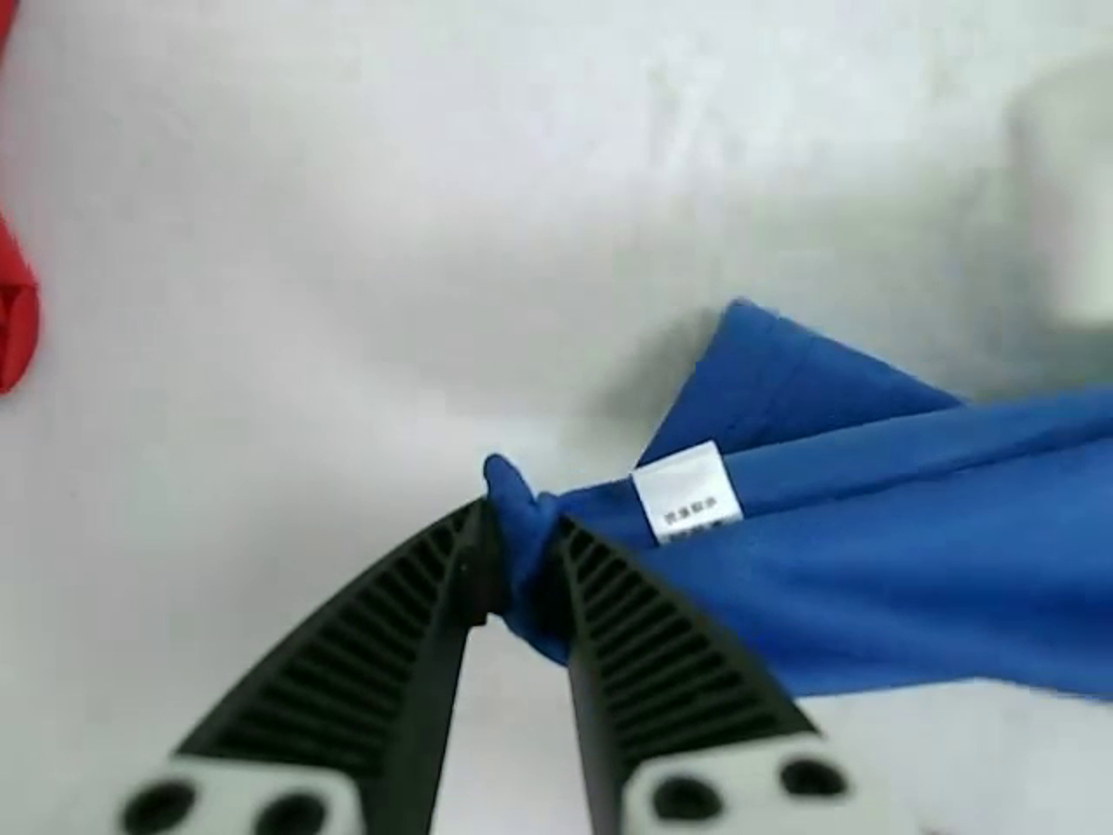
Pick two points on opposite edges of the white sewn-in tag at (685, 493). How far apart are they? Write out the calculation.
True size ≈ 1.7 cm
Opposite edges: (644, 510), (729, 477)
Size in pixels = √((729 − 644)² + (510 − 477)²) = 91 px
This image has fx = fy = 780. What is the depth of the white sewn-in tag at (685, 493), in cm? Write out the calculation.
Distance from the camera = focal length × true size / size in pixels = 780 × 1.7 / 91 = 14.6 cm
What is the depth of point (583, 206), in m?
0.190
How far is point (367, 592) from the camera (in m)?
0.107
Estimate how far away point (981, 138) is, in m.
0.178
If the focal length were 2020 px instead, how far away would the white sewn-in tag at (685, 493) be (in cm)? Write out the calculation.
Distance from the camera = focal length × true size / size in pixels = 2020 × 1.7 / 91 = 37.7 cm
